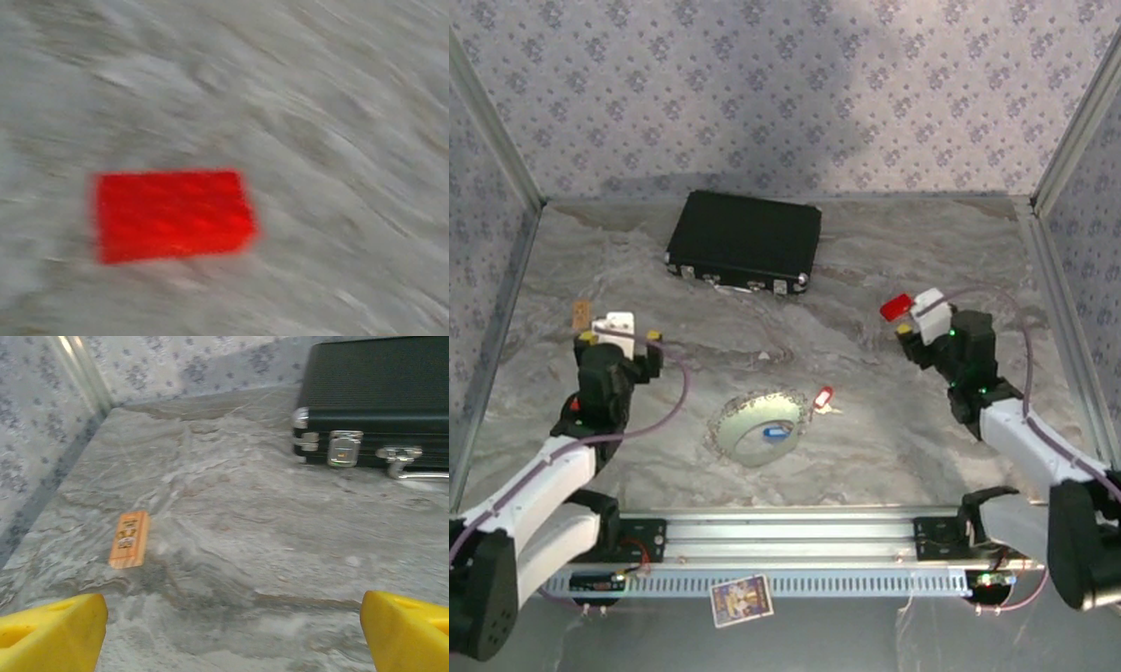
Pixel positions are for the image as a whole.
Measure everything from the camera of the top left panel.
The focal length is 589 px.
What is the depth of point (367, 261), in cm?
26.9
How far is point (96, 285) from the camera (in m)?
0.226
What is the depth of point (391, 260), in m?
0.273
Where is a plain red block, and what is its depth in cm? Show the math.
Location: (170, 215)
Endpoints: (95, 219), (254, 213)
Apparent size = sqrt((254 - 95)^2 + (219 - 213)^2) = 159 px
Real size ≈ 6.3 cm
Distance = focal length * real size / apparent size = 589 * 6.3 / 159 = 23.3 cm
